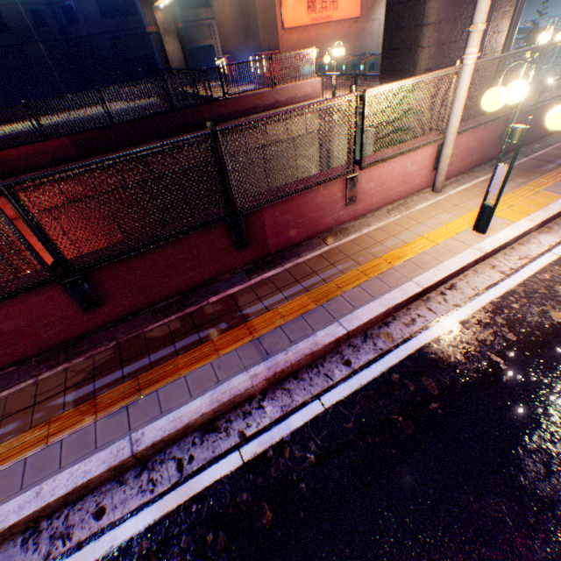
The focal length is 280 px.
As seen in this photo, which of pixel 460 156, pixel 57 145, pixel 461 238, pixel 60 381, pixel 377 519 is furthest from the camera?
pixel 57 145

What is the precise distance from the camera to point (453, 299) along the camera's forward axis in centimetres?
412

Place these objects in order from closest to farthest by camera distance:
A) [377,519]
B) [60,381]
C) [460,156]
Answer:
[377,519], [60,381], [460,156]

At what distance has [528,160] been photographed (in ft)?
22.4

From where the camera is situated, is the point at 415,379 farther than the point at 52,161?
No

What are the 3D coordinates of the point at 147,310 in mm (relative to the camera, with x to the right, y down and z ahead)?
(-2081, 474, 4395)

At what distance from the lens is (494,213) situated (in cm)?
529

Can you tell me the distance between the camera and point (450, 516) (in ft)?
7.78

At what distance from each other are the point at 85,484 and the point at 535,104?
6.75 metres

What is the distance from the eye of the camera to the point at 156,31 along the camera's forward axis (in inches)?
1035

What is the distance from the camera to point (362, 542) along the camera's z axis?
2322 millimetres

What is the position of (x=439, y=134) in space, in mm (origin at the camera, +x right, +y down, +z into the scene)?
(3173, -2910, 5594)

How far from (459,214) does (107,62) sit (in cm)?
4466

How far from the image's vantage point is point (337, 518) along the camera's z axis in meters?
2.45

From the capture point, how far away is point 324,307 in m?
4.05

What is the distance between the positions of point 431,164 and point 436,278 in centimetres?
310

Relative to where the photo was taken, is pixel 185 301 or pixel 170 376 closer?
pixel 170 376

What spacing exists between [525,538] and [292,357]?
2452mm

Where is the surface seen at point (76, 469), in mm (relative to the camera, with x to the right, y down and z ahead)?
(-2051, 1901, 2822)

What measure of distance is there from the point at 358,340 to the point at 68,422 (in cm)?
361

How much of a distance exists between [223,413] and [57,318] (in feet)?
8.82

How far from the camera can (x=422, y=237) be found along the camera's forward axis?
500 centimetres

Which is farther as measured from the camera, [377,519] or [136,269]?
[136,269]
